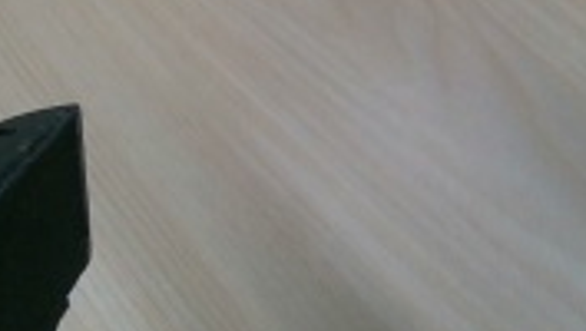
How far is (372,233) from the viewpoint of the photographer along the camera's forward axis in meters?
0.175

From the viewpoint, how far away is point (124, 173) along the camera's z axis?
0.601 ft

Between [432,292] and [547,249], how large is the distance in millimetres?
30

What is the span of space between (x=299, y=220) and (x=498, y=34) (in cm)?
7.6

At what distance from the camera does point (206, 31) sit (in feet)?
0.651

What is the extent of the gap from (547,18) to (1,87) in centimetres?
15.1

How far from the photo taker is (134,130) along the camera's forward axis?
0.188 m

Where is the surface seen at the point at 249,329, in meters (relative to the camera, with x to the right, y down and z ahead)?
(-0.009, 0.036, 0.168)

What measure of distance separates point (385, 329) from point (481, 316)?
0.073 ft

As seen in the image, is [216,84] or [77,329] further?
[216,84]

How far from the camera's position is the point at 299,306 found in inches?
6.67

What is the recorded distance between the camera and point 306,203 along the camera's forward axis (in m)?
0.178

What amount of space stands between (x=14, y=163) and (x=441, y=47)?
0.139 meters

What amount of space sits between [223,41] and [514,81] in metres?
0.079

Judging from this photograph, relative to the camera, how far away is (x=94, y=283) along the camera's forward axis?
0.174 meters

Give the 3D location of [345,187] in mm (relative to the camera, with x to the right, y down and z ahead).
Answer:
(13, 5, 179)

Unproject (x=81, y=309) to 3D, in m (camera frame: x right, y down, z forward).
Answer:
(-0.048, 0.032, 0.171)

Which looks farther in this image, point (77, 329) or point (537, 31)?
point (537, 31)

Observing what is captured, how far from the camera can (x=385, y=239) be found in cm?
17.4

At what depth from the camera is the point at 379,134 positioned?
18.4 cm
